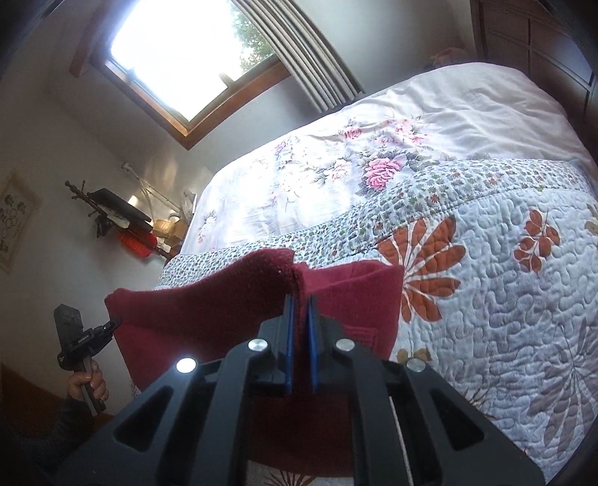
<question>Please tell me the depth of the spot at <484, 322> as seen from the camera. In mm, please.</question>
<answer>204 mm or so.</answer>
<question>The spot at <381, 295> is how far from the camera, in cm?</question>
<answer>Approximately 23.4 cm.</answer>
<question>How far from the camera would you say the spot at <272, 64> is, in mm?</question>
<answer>The spot at <272, 64> sits about 1306 mm away.</answer>
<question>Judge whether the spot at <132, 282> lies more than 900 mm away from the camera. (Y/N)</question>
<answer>Y</answer>
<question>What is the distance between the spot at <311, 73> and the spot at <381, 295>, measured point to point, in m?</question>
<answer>Best guess: 1.532 m.</answer>
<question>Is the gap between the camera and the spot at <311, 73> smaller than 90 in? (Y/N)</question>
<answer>Y</answer>
